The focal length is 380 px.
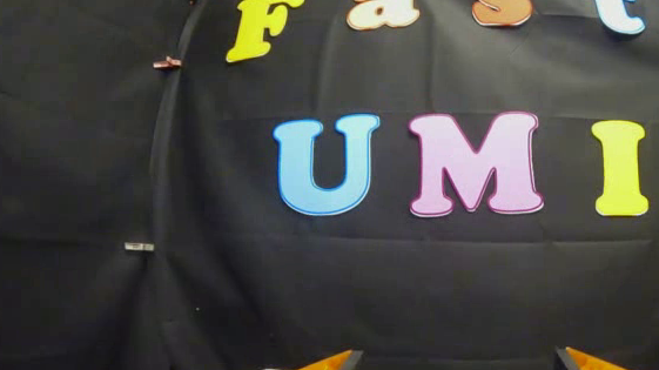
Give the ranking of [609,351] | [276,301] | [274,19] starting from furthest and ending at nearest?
[274,19] > [276,301] > [609,351]

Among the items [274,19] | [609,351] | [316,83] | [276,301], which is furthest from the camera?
[274,19]

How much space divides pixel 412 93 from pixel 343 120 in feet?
0.75

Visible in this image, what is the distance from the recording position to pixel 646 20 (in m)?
0.89

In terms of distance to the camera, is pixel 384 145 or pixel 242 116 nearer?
pixel 384 145

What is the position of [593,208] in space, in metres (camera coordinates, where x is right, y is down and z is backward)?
(0.685, 0.068, -0.837)

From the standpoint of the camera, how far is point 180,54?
154.8cm

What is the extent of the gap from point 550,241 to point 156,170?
1.34 metres

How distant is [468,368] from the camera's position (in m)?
0.87

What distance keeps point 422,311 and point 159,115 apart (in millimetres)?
1267

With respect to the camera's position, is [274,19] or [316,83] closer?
[316,83]

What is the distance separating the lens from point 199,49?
1.50 m

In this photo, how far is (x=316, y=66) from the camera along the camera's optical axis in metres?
1.26

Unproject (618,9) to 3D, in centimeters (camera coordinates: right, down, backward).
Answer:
(94.0, -75.5, -94.6)

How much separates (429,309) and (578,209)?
19.91 inches

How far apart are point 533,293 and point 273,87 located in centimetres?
109.6

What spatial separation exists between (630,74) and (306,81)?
105.8 cm

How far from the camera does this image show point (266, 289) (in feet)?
3.64

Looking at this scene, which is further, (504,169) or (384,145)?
(384,145)

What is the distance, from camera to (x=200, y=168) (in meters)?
1.30

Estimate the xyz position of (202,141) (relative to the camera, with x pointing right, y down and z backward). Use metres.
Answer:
(-0.463, -0.173, -1.325)

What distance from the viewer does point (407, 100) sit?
111.6 cm

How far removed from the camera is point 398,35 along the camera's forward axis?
120.5 cm
